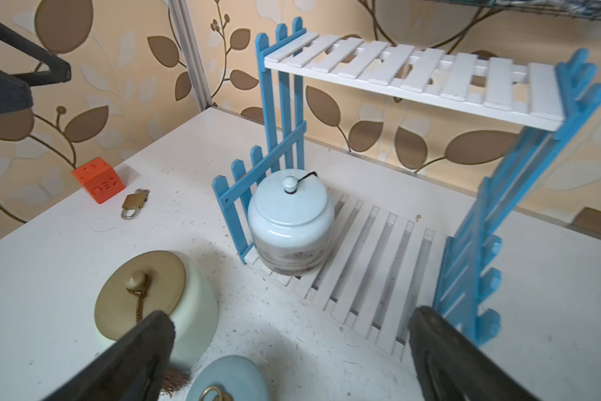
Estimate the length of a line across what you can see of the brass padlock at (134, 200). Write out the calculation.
Physical size ~ 7.0 cm
Opposite edges: (123, 218), (142, 189)
Size in the image = sqrt((142 - 123)**2 + (218 - 189)**2) = 35 px
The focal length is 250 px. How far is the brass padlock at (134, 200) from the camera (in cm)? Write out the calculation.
Depth = focal length * physical size / size in the image = 250 * 7.0 / 35 = 50.0 cm
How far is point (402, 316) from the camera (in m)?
0.34
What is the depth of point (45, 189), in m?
0.56
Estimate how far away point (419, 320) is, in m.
0.09
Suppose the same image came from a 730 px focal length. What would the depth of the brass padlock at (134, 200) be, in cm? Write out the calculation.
Depth = focal length * physical size / size in the image = 730 * 7.0 / 35 = 146.0 cm
